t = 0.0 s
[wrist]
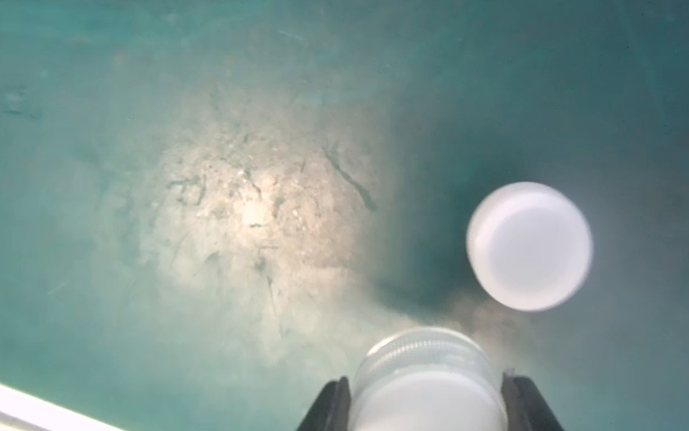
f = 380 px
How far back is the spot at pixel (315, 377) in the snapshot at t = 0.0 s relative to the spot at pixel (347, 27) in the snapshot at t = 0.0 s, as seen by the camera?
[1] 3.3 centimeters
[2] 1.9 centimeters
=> 1
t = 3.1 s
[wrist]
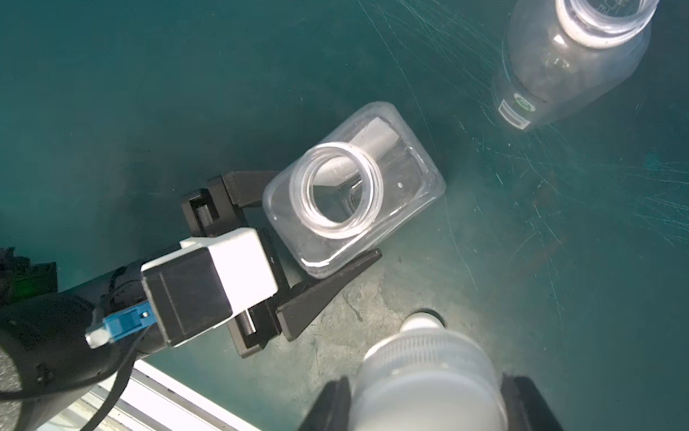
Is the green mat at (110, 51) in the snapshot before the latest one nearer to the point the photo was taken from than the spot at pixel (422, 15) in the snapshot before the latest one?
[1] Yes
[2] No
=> 2
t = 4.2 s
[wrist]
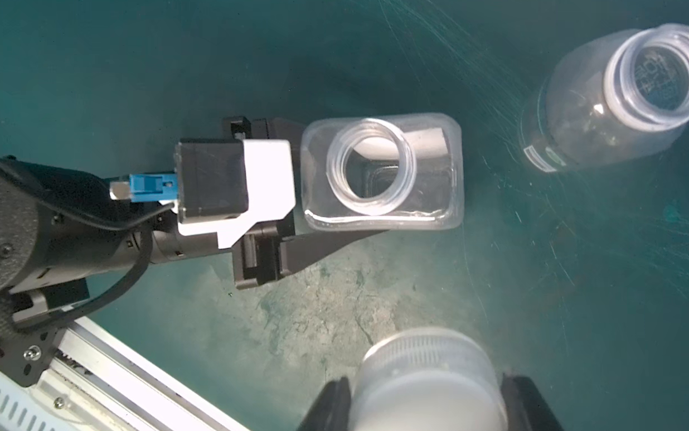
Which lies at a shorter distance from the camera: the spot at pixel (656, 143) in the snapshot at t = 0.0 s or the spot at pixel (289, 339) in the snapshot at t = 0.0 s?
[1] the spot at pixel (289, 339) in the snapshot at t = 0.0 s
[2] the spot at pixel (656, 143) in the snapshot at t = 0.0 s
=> 2
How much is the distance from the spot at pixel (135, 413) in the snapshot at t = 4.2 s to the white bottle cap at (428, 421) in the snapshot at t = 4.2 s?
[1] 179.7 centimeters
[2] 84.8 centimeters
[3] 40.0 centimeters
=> 3
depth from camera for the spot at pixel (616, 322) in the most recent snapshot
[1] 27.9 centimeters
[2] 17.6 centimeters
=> 1
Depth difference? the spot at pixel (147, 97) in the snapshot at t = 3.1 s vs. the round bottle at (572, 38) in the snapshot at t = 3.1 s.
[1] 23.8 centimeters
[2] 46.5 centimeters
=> 1
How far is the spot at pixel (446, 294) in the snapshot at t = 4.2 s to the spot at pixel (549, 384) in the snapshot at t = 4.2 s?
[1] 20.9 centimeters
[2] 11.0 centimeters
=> 2
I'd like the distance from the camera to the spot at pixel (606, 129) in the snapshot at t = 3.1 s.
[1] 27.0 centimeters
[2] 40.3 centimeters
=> 1
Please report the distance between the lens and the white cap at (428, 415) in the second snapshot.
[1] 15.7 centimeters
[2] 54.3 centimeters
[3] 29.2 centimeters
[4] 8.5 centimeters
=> 4
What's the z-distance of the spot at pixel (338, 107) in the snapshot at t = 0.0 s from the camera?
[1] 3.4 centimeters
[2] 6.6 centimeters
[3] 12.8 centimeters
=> 3
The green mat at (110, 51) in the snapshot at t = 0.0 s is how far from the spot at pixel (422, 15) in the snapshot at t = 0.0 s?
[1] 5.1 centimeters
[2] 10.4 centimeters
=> 2
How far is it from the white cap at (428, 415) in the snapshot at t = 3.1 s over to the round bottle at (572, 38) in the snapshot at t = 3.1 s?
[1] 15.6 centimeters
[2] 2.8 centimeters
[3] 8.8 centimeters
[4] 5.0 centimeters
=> 1
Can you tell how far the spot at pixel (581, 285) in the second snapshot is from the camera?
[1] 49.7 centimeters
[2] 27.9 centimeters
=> 2
